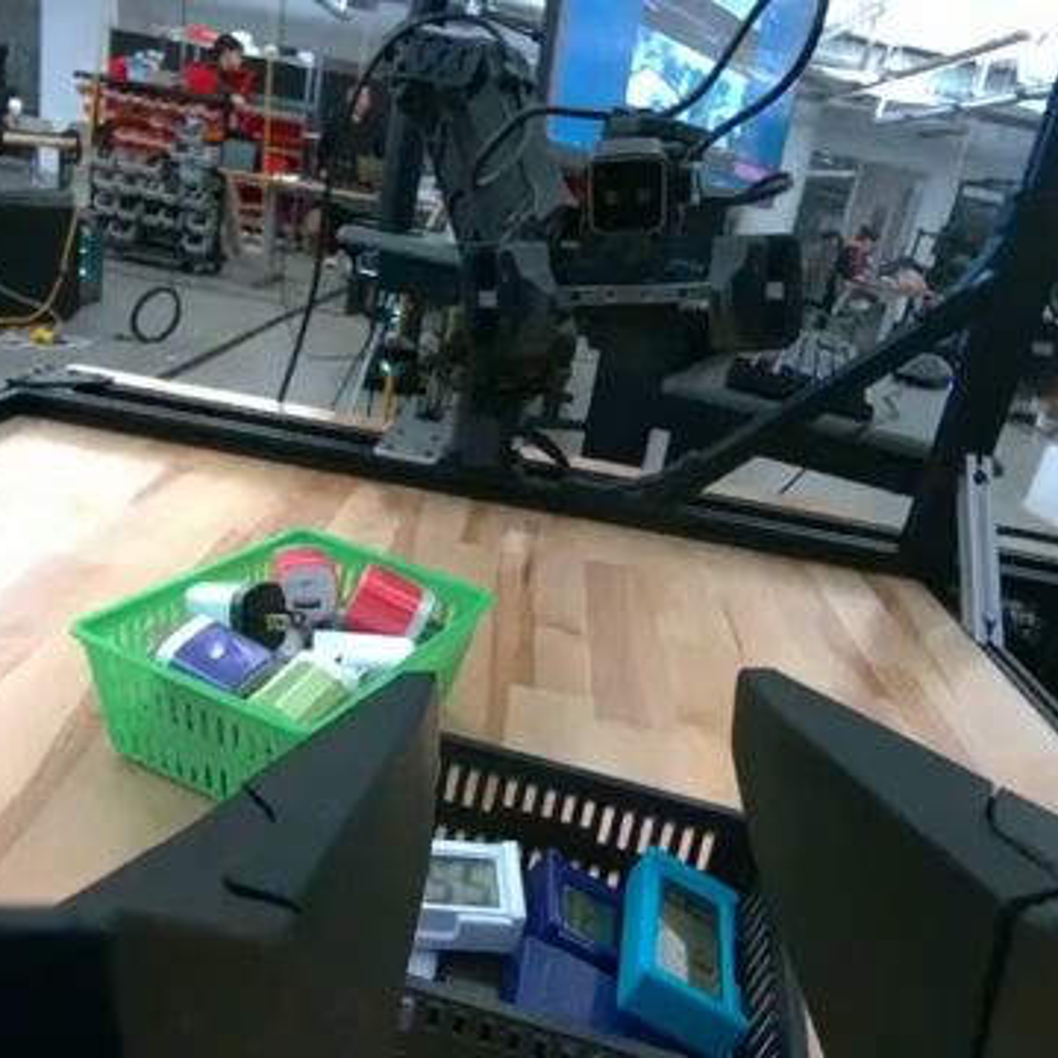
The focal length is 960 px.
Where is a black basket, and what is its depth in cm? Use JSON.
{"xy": [521, 797], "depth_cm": 33.0}
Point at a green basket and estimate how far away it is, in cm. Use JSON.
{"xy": [189, 730], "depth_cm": 34.4}
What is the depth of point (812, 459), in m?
1.00
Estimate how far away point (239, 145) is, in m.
4.82
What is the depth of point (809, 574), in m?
0.73
